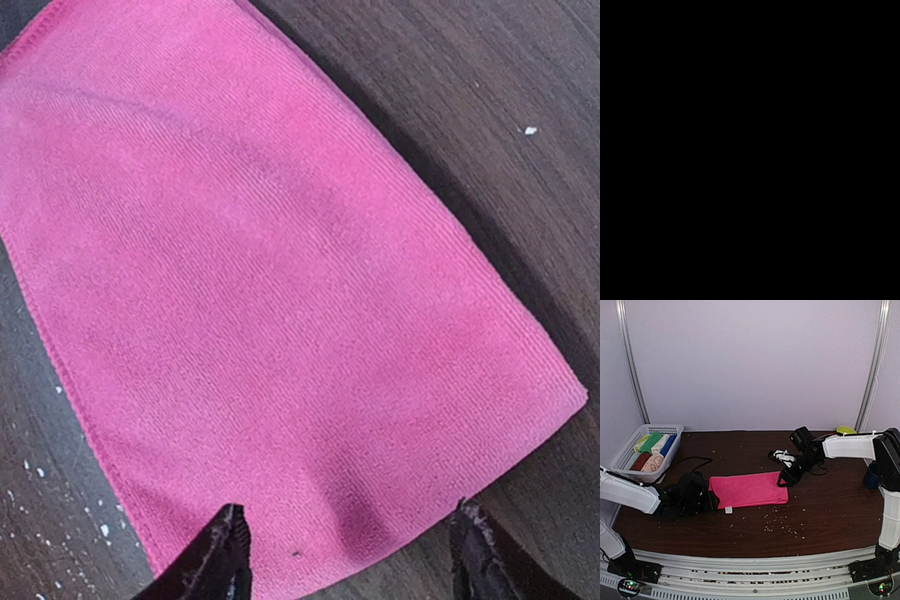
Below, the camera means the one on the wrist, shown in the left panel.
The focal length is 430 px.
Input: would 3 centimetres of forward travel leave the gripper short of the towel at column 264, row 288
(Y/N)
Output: Y
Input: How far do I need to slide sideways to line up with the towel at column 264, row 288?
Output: left 2.6 centimetres
